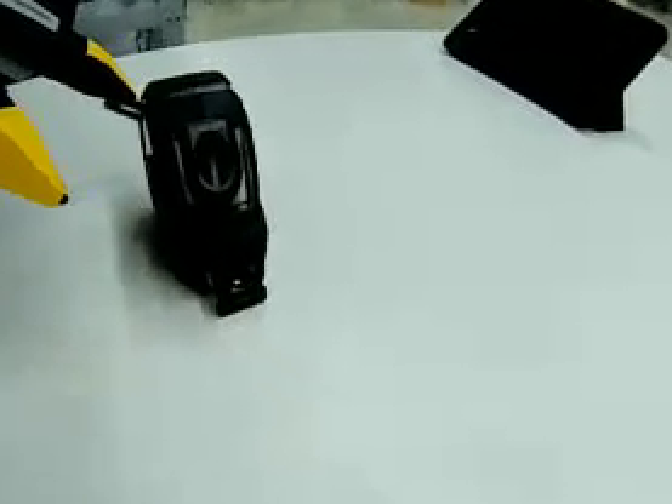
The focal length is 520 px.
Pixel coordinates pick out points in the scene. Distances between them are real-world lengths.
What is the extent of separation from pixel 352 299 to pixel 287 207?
8.1cm

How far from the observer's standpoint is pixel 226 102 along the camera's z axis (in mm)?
212

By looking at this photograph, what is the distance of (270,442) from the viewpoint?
180 mm

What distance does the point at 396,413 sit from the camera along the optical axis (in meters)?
0.194

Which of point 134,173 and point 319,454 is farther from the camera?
point 134,173

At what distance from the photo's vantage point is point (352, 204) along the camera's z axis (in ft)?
0.993

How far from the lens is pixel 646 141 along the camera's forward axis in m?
0.448

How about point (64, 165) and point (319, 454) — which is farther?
point (64, 165)

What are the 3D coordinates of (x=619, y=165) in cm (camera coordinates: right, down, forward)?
(24.4, -7.7, 39.2)

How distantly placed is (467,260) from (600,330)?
0.267 feet

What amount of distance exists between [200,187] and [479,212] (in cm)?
17.5

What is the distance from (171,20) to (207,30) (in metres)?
2.177

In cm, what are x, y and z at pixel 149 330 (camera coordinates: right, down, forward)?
(-8.3, 3.4, 21.6)

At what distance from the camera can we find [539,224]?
0.305m

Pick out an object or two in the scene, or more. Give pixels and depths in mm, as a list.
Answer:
- tape measure [209, 190]: 212 mm

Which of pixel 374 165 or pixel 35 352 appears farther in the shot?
pixel 374 165

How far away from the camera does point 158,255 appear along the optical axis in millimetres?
256

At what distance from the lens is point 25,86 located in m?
0.455
